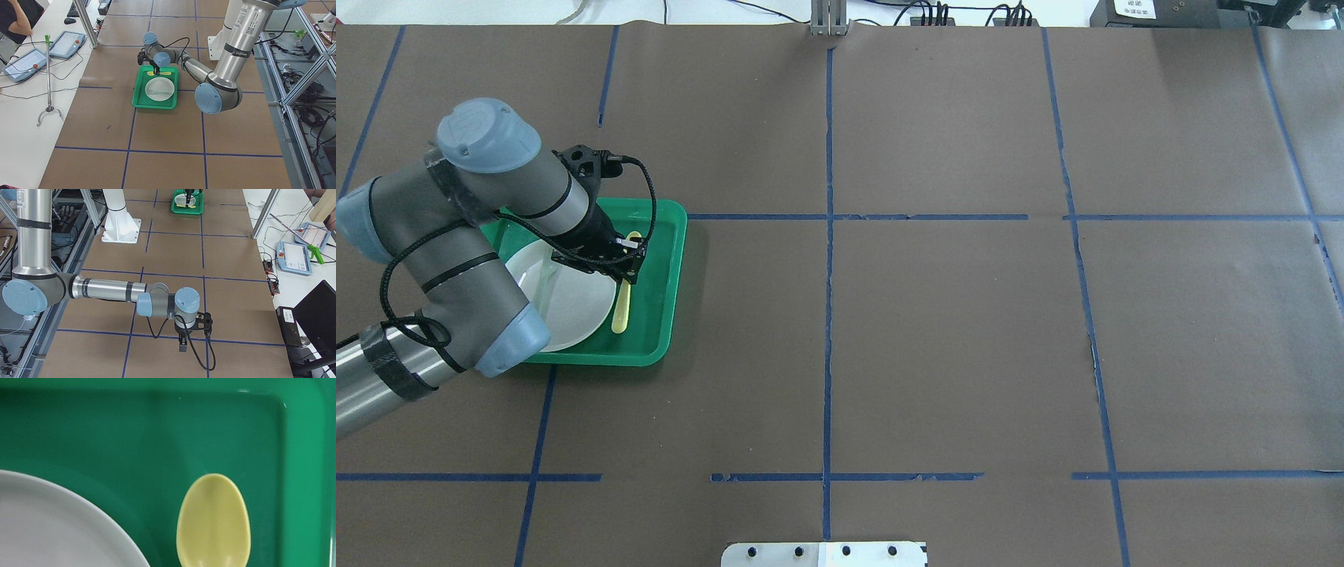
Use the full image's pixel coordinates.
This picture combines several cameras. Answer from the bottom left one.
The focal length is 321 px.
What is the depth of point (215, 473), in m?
0.185
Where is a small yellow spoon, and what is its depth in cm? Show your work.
Location: (214, 547)
Opposite edges: (176, 548), (250, 548)
Apparent size = 250 - 176 = 74 px
Physical size: about 3.4 cm
Depth = focal length * physical size / apparent size = 321 * 3.4 / 74 = 14.7 cm
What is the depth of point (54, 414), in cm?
17.2
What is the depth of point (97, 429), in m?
0.175
